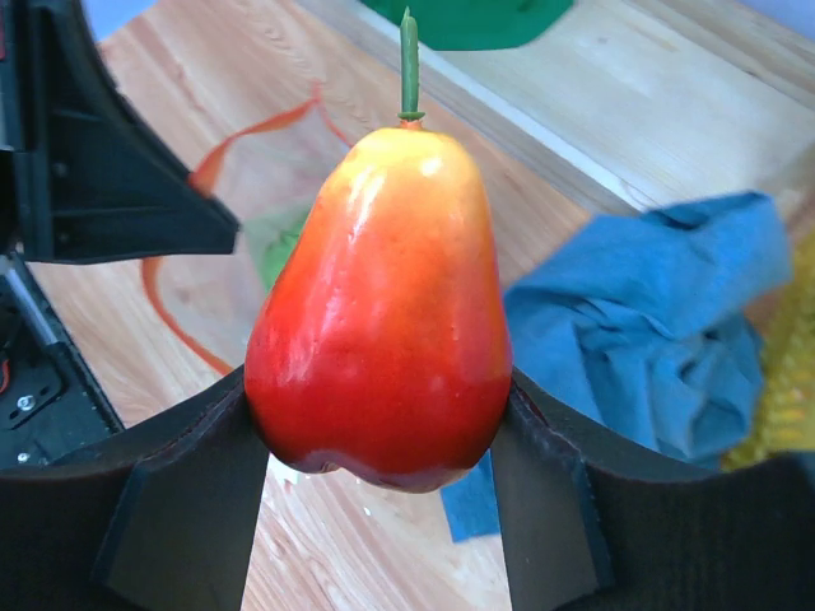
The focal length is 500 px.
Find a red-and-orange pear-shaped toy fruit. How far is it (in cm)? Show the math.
Pixel: (377, 369)
Opposite edges: (307, 219), (504, 315)
Size in pixels = √((504 - 307)² + (315 - 219)²) = 219 px
Physical size ≈ 4.8 cm
Depth = focal length × physical size / size in pixels = 500 × 4.8 / 219 = 11.0 cm
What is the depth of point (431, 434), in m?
0.104
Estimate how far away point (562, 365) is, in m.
0.312
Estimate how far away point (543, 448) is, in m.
0.087
